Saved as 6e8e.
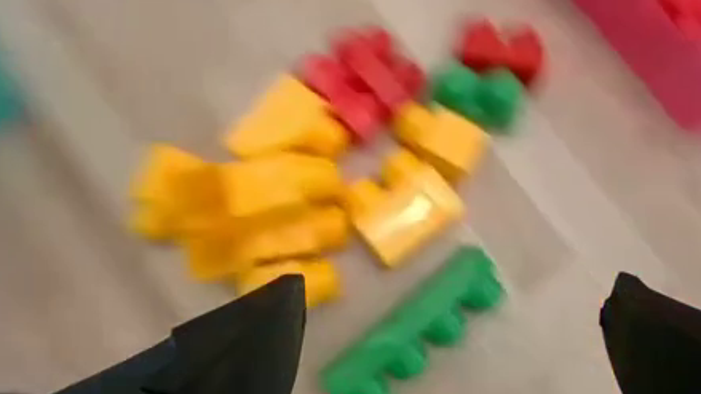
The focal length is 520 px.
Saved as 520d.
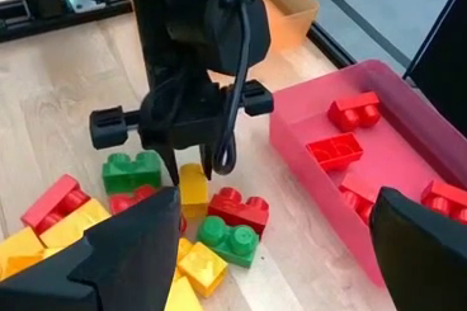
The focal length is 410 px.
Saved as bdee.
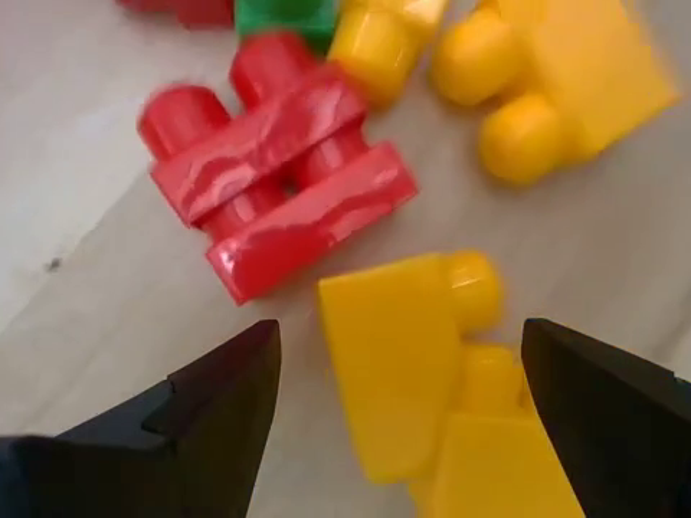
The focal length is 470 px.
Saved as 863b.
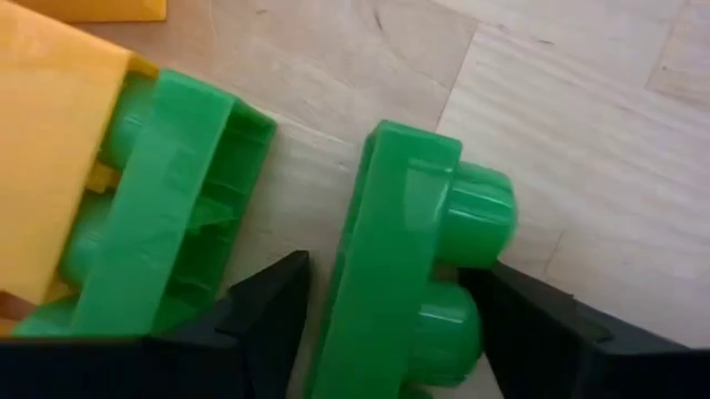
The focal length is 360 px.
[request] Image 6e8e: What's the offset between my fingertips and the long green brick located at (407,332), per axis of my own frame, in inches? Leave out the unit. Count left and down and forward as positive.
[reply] (0.5, 5.2, 6.9)
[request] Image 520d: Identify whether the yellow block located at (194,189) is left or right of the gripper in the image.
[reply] left
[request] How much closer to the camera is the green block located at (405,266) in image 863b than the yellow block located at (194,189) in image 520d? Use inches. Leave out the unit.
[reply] 14.4
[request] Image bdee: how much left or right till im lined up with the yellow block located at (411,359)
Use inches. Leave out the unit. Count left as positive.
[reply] -0.2
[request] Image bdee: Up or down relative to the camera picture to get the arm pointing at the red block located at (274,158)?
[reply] up
